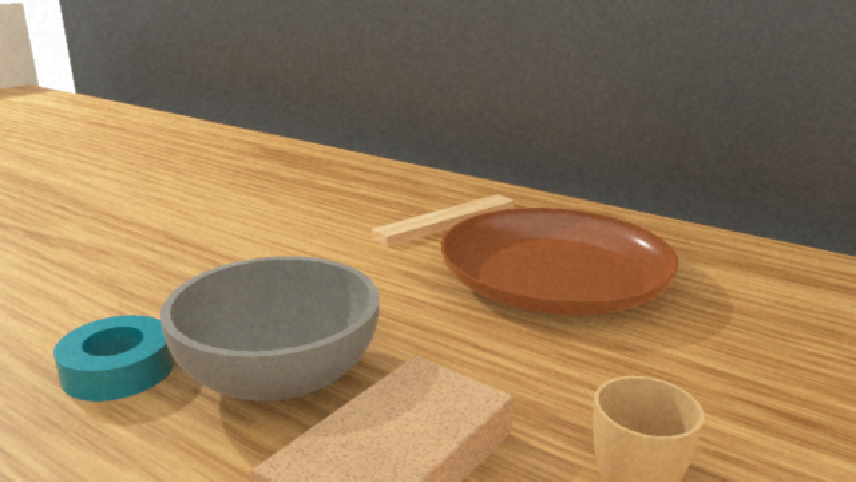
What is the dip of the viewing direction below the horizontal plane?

23 degrees

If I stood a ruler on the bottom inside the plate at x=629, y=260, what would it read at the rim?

1.9 cm

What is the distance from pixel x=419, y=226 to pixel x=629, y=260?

16.8 cm

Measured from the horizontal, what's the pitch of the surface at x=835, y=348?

0 degrees

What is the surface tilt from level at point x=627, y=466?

82 degrees

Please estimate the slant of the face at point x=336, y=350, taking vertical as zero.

3 degrees

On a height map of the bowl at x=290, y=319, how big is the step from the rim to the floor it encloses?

4.4 cm

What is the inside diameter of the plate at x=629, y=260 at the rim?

16.4 cm

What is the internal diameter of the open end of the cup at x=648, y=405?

4.3 cm

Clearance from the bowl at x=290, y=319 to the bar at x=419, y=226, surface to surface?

13.6 cm

